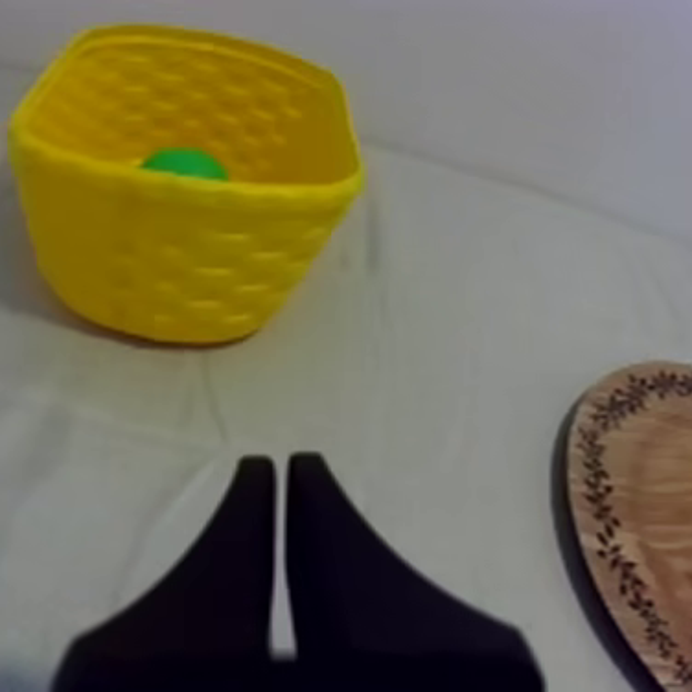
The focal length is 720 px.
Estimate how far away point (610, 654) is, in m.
0.310
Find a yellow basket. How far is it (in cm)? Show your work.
Pixel: (175, 253)
Opposite edges: (11, 150), (339, 220)
Size in pixels = √((339 − 11)² + (220 − 150)²) = 335 px
Real size ≈ 17.5 cm
Depth = focal length × real size / size in pixels = 720 × 17.5 / 335 = 37.6 cm
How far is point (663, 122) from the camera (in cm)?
62.9
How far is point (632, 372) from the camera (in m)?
0.473
